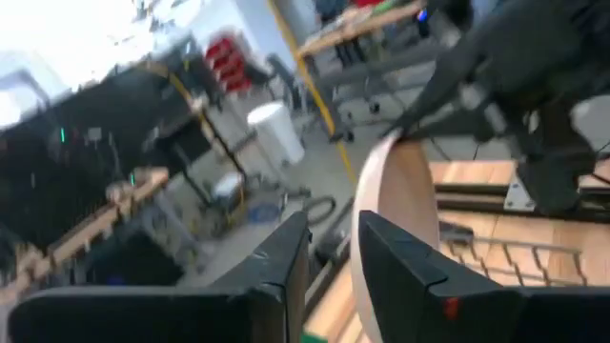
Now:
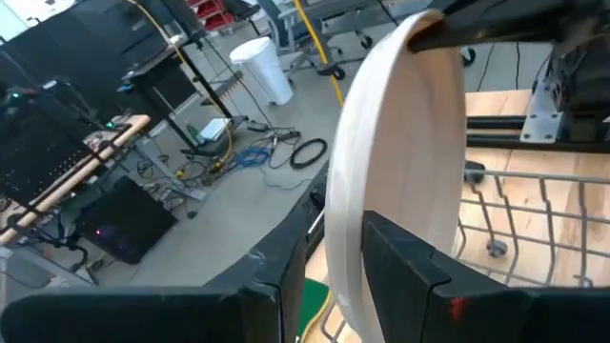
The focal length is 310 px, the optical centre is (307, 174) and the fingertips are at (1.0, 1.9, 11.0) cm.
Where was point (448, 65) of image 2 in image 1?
[420, 163]
